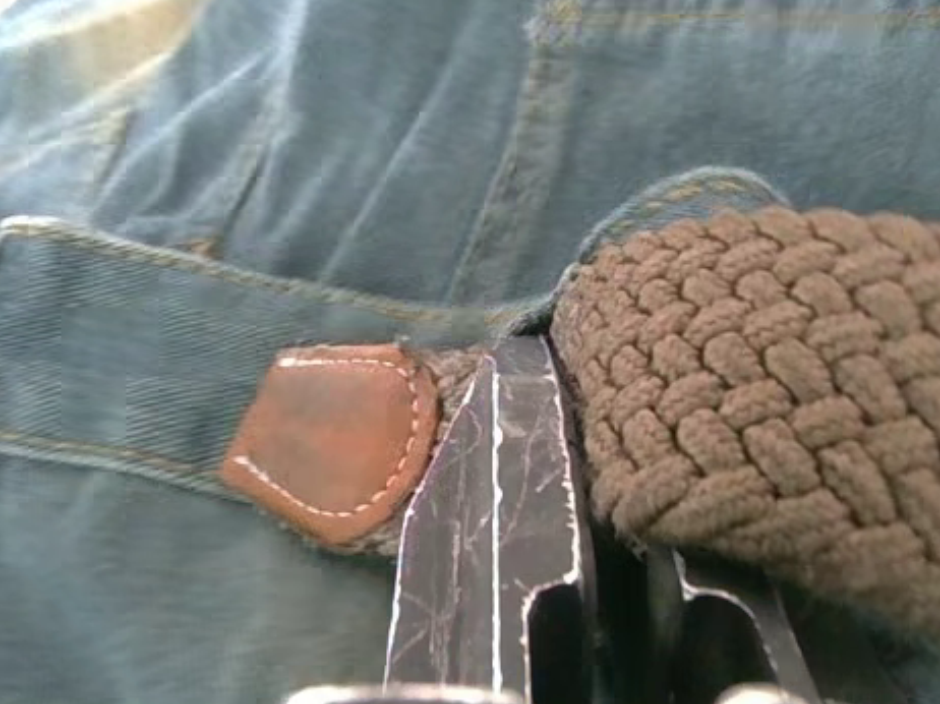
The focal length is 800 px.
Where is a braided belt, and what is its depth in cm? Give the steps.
Pixel: (841, 399)
Edges: (855, 611), (871, 216)
Size in the image = sqrt((871 - 855)^2 + (611 - 216)^2) = 395 px
Physical size: about 3.2 cm
Depth = focal length * physical size / size in the image = 800 * 3.2 / 395 = 6.5 cm
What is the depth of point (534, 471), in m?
0.07
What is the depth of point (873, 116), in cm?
11.1
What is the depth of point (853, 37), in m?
0.12
